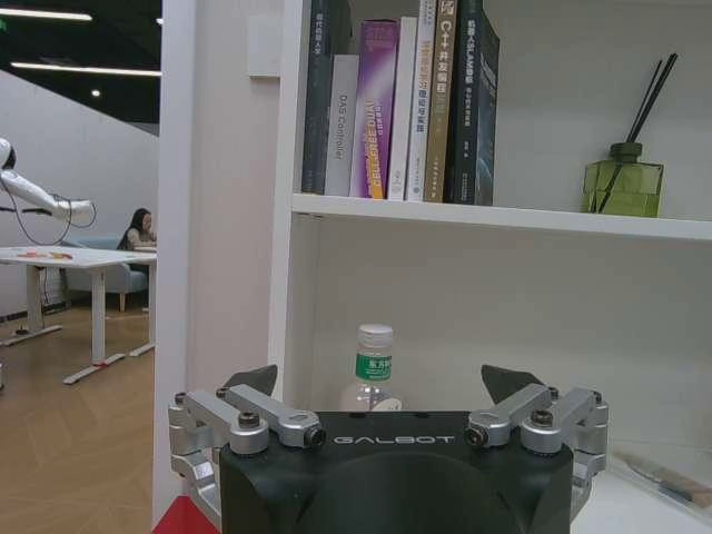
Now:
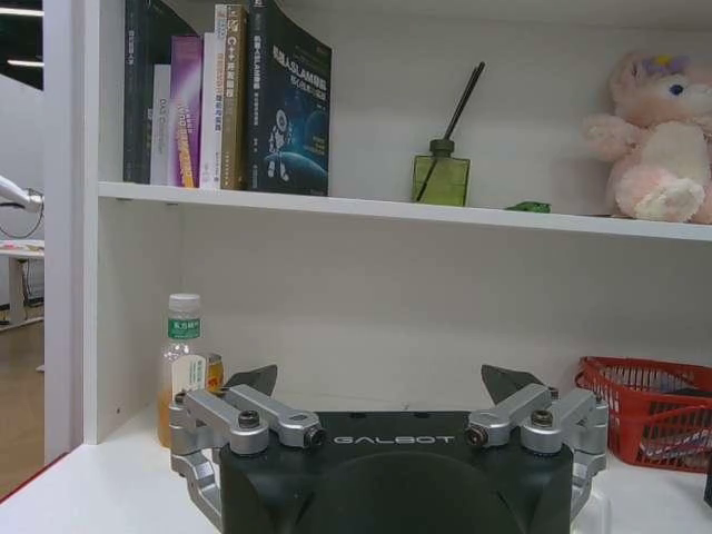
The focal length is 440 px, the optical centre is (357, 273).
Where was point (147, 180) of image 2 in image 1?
[322, 191]
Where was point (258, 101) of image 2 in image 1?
[470, 98]
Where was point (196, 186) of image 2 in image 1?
[385, 197]
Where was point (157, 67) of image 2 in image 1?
[337, 58]
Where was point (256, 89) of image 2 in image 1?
[468, 83]
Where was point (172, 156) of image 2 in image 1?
[358, 162]
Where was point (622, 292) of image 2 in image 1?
out of view
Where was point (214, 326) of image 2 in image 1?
[352, 353]
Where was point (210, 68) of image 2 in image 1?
[408, 58]
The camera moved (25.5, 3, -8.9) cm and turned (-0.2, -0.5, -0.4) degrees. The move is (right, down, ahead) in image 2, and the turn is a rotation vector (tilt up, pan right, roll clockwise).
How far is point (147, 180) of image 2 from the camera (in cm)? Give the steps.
Same point in image 1: (322, 191)
Lens distortion: small
With the camera's turn undone = (322, 191) rotated by (0.2, 0.5, 0.4) degrees = (326, 189)
Shift in x = 326 - 147 = 179 px
Pixels from centre = 326 - 357 = -31 px
Depth = (focal length * move right - pixels from centre * move ahead) / shift = (440 * 25.5 - (-31) * (-8.9)) / 179 = (11220 - 275.9) / 179 = 10944.1 / 179 = 61.1 cm
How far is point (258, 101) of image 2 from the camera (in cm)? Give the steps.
Same point in image 1: (470, 98)
Lens distortion: small
With the camera's turn undone = (470, 98) rotated by (0.2, 0.5, 0.4) degrees = (475, 97)
Shift in x = 475 - 258 = 217 px
Pixels from centre = 475 - 357 = 118 px
Depth = (focal length * move right - pixels from centre * move ahead) / shift = (440 * 25.5 - 118 * (-8.9)) / 217 = (11220 - (-1050.2)) / 217 = 12270.2 / 217 = 56.5 cm
